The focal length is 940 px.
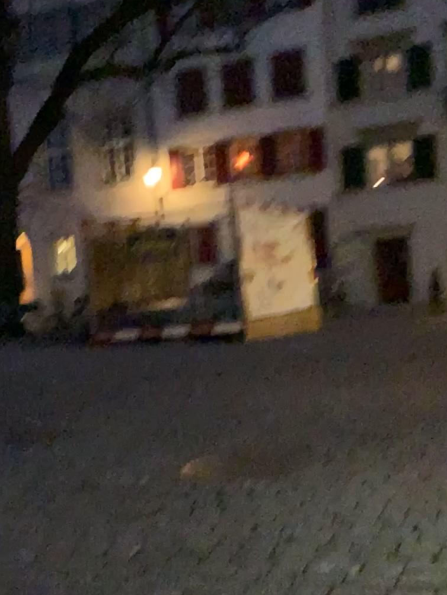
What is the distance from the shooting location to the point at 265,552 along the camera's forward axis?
365 centimetres

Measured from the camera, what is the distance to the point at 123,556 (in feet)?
12.0

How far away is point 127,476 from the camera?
4.64 metres

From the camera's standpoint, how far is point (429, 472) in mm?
4560

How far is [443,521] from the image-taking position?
3.92 m

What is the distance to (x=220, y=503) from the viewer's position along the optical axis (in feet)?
14.1
